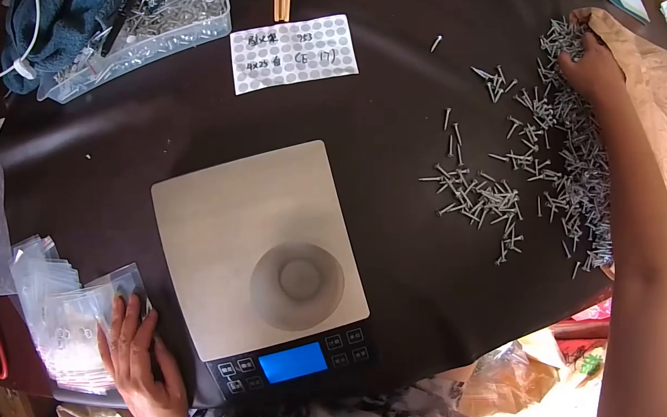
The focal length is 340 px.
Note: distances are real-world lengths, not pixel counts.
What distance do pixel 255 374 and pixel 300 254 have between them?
0.13 meters

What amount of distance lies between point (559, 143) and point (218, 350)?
1.477 feet

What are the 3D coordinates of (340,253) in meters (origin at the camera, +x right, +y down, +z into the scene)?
(0.006, 0.037, 0.278)

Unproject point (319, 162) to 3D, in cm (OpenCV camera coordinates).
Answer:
(-1.2, -3.8, 28.3)

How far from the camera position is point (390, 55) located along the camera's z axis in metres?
0.34

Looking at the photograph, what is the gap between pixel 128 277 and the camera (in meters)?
0.29

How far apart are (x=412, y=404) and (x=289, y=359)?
188mm

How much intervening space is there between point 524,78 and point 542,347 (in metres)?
0.49

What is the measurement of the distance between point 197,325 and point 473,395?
0.49m

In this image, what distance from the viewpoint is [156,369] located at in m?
0.27

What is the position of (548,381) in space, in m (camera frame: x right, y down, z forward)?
(0.400, 0.340, 0.492)

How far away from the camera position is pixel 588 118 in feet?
1.11

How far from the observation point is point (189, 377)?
290mm

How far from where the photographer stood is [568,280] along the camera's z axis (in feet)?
1.14

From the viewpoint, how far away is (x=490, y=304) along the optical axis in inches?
13.08

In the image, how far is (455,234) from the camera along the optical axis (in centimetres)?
33.1

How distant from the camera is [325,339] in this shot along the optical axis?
292mm
